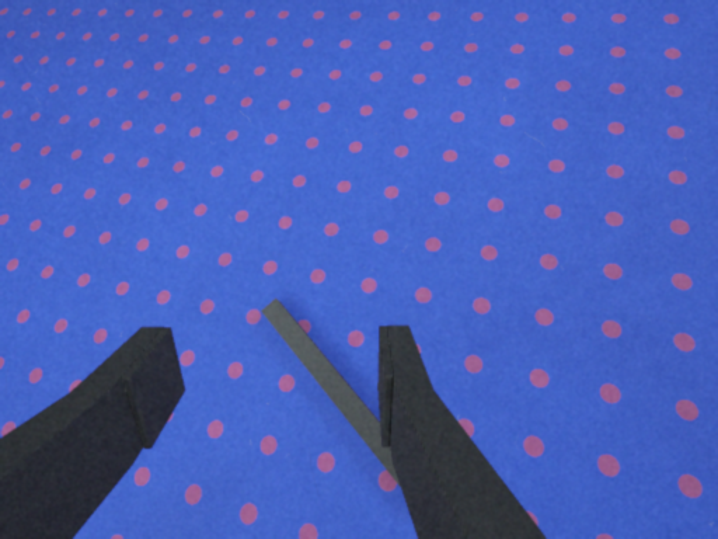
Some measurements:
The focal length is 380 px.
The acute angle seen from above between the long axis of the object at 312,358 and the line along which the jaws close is 49 degrees.
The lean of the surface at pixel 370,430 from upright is 89 degrees.
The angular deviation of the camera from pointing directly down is 23 degrees.
